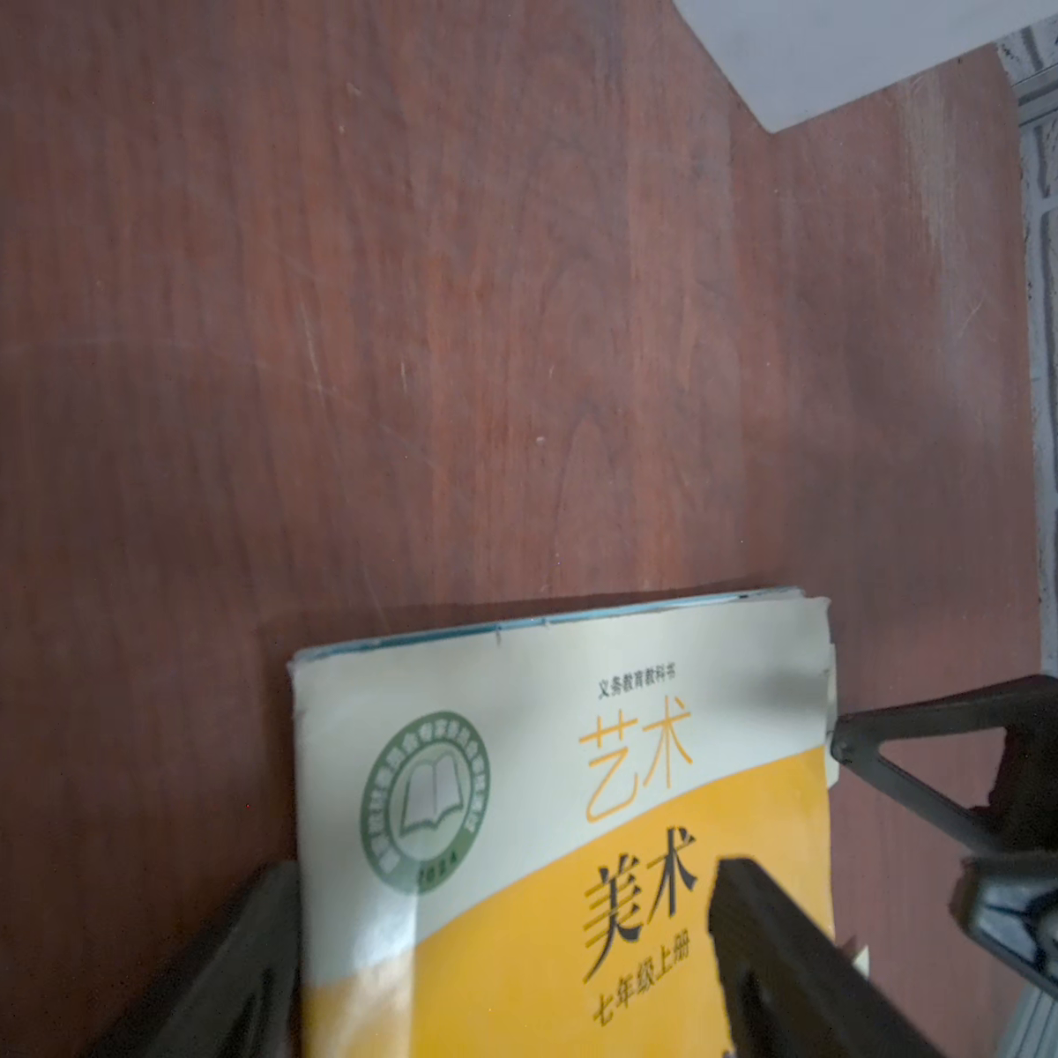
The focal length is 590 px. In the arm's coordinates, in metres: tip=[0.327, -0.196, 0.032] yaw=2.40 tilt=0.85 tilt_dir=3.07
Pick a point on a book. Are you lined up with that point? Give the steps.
Book: at (538, 769)
Where the gripper would land, going straight down: (438, 822)
Gap right in the picture ≈ 0.025 m
Gap up in the picture ≈ 0.004 m
Picture right, in the arm's axes = (cos(yaw), sin(yaw)) = (cos(2.40), sin(2.40)) = (-0.737, 0.675)
Picture up, in the arm's axes = (-sin(yaw), cos(yaw)) = (-0.675, -0.737)
Move = gap right × picture right + gap up × picture up = 0.025 × (-0.737, 0.675) + 0.004 × (-0.675, -0.737) = (-0.021, 0.014) m
Target = tip + move = (0.327, -0.196) + (-0.021, 0.014) = (0.306, -0.182) m
Distance to move = √((-0.021)² + 0.014²) = 0.025 m
Lined up (within 0.02 m)? 0.025 ≥ 0.02, so no
